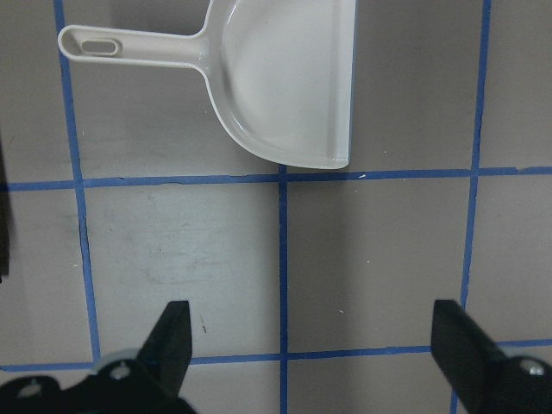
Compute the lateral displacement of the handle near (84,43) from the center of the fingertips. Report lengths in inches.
7.6 inches to the left
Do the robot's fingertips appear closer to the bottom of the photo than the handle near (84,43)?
yes
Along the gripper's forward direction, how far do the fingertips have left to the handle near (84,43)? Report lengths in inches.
9.0 inches
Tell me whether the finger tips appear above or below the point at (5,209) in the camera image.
below
